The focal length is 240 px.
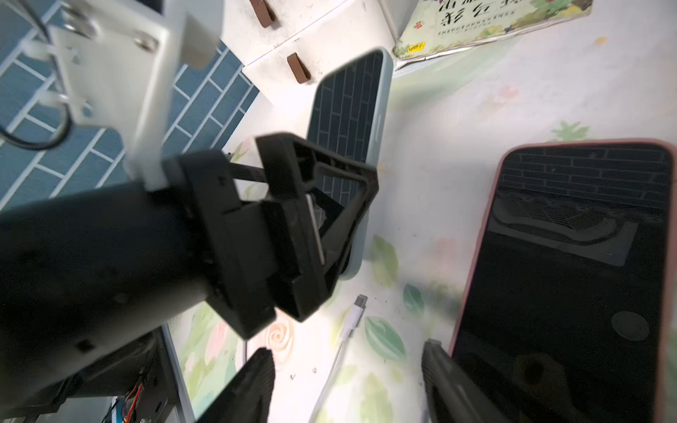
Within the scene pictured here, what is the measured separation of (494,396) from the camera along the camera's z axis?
4.57 inches

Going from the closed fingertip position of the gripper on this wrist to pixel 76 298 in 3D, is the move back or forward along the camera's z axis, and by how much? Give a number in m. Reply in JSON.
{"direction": "back", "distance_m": 0.035}

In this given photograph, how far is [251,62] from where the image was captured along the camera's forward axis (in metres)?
0.382

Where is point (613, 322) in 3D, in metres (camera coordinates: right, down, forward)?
(0.119, 0.042, 0.104)

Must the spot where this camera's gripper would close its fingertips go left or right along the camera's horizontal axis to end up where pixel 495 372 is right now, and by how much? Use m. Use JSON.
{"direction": "right", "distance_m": 0.077}

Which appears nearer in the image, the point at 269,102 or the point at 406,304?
the point at 406,304

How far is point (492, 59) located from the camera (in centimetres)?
21.5

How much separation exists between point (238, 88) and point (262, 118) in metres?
0.170

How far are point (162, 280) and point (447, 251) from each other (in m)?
0.158

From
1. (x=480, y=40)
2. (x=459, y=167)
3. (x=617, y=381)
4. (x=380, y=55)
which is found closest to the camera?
(x=617, y=381)

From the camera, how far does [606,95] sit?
0.151 m

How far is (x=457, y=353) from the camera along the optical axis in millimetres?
132

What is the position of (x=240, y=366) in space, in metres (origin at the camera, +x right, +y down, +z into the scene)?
(-0.098, 0.132, 0.229)

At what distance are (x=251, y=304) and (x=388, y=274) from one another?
0.122 m

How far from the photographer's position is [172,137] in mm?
531

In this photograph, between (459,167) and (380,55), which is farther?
(459,167)

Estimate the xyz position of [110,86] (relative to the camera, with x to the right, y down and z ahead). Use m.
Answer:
(-0.074, -0.040, 0.076)

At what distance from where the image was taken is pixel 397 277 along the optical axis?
0.177 metres

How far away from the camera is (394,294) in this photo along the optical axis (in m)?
0.173

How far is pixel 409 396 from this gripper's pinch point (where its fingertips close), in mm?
78

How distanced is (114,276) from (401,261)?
159 mm

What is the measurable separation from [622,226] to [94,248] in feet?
0.683

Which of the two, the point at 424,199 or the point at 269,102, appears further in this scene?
the point at 269,102

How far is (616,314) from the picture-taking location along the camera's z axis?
104 millimetres

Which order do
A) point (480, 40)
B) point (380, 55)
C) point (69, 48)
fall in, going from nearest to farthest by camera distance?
point (69, 48) → point (380, 55) → point (480, 40)

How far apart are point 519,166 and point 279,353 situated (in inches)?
9.00

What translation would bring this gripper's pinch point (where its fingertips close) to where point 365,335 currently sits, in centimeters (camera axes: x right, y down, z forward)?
(1.7, 2.8, 7.8)
